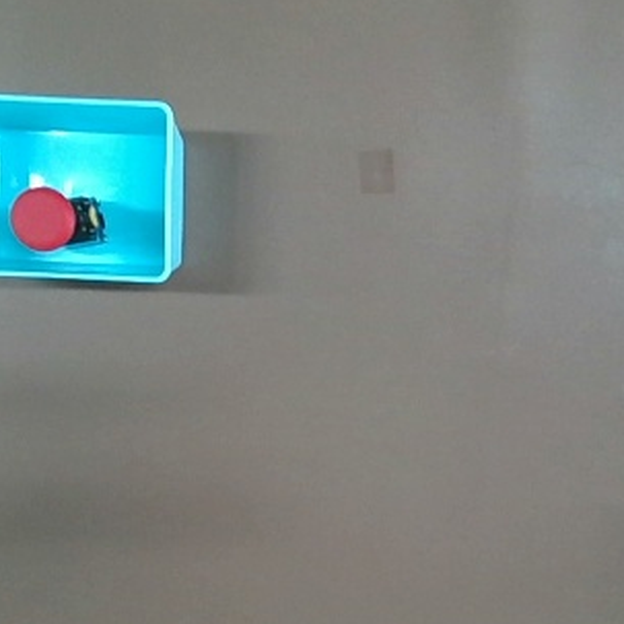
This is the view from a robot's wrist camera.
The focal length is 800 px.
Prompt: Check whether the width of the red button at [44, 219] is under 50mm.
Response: Yep.

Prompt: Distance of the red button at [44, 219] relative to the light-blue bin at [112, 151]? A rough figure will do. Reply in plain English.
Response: About 96mm, straight-line.

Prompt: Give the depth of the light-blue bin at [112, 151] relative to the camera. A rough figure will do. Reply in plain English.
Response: 551mm, roughly.

